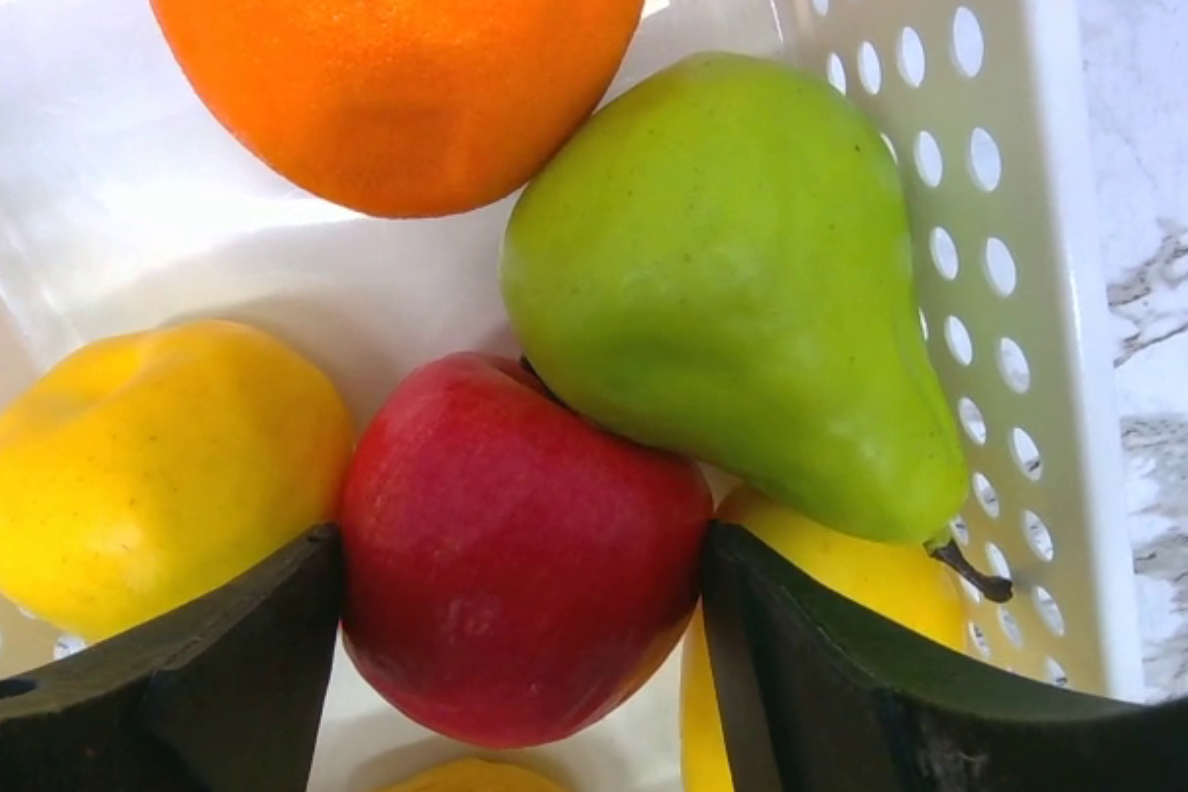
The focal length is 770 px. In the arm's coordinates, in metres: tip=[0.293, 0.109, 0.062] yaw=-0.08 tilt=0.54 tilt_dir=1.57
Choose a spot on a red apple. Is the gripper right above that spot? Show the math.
Red apple: pixel (520, 488)
Where the gripper would land: (534, 546)
Gap right in the picture ≈ 0.000 m
Gap up in the picture ≈ 0.021 m
Picture right, in the arm's axes = (cos(yaw), sin(yaw)) = (cos(-0.08), sin(-0.08)) = (0.997, -0.080)
Picture up, in the arm's axes = (-sin(yaw), cos(yaw)) = (0.080, 0.997)
Move = gap right × picture right + gap up × picture up = 0.000 × (0.997, -0.080) + 0.021 × (0.080, 0.997) = (0.002, 0.021) m
New position = tip + move = (0.293, 0.109) + (0.002, 0.021) = (0.295, 0.130) m
Length of the move = √(0.002² + 0.021²) = 0.021 m
Lined up (within 0.02 m)? 0.021 ≥ 0.02, so no
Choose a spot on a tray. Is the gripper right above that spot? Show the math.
Tray: pixel (1080, 264)
Where the gripper would land: (534, 546)
Gap right in the picture ≈ 0.071 m
Gap up in the picture ≈ 0.057 m
Picture right, in the arm's axes = (cos(yaw), sin(yaw)) = (cos(-0.08), sin(-0.08)) = (0.997, -0.080)
Picture up, in the arm's axes = (-sin(yaw), cos(yaw)) = (0.080, 0.997)
Move = gap right × picture right + gap up × picture up = 0.071 × (0.997, -0.080) + 0.057 × (0.080, 0.997) = (0.075, 0.051) m
New position = tip + move = (0.293, 0.109) + (0.075, 0.051) = (0.368, 0.160) m
Length of the move = √(0.075² + 0.051²) = 0.091 m
Lined up (within 0.02 m)? 0.091 ≥ 0.02, so no
